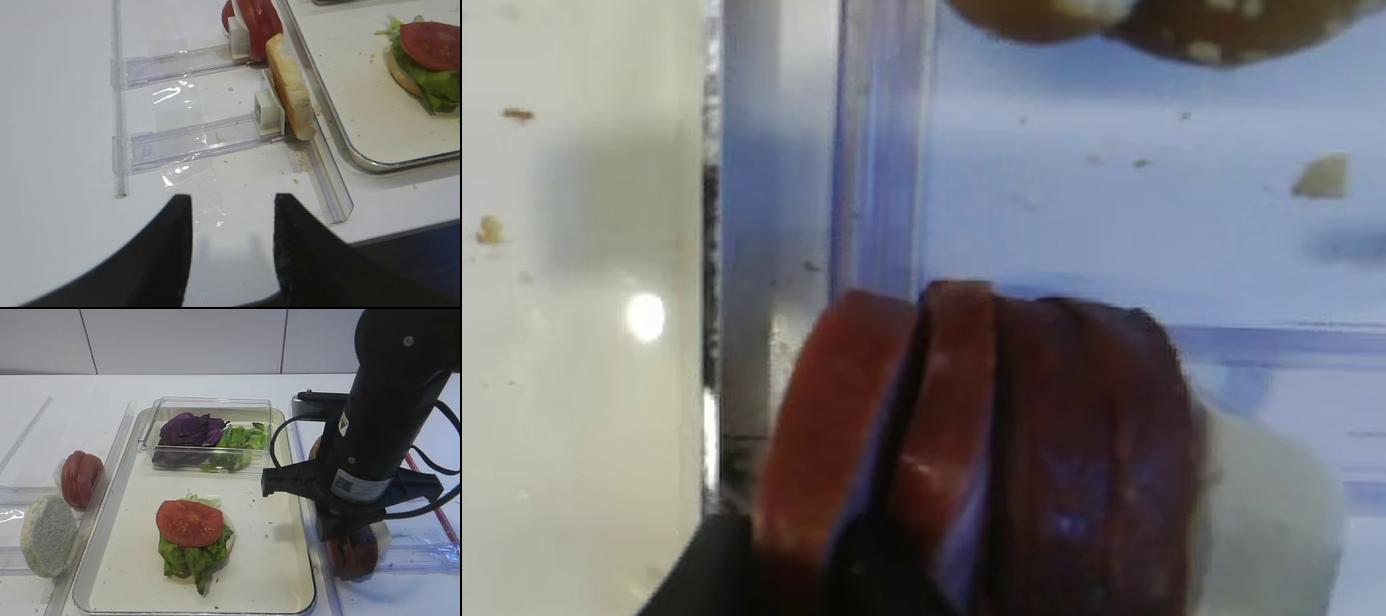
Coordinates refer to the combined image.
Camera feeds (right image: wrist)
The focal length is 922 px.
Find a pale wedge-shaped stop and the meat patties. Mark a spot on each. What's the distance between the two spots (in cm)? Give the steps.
Pale wedge-shaped stop: at (1261, 554), depth ≈ 12.8 cm
Meat patties: at (1059, 497), depth ≈ 11.6 cm
Gap across the image ≈ 3.2 cm
Depth gap = 12.8 − 11.6 = 1.2 cm
Total distance = √(gap across the image² + depth gap²) = √(3.2² + 1.2²) = 3.4 cm
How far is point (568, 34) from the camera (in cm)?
15.6
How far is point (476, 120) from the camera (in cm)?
16.1
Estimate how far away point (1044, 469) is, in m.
0.12
